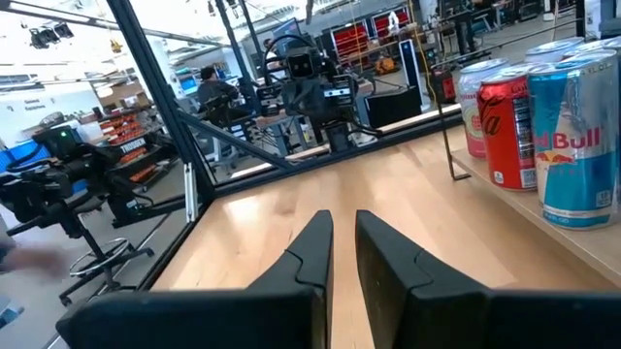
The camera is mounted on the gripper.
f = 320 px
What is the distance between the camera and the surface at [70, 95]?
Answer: About 351.8cm.
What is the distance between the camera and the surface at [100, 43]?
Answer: About 371.6cm.
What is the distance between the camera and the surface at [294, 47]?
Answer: About 62.7cm.
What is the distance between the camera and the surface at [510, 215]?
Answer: About 37.4cm.
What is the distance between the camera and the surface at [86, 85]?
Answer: About 363.7cm.
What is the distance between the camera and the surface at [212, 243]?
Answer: About 56.7cm.
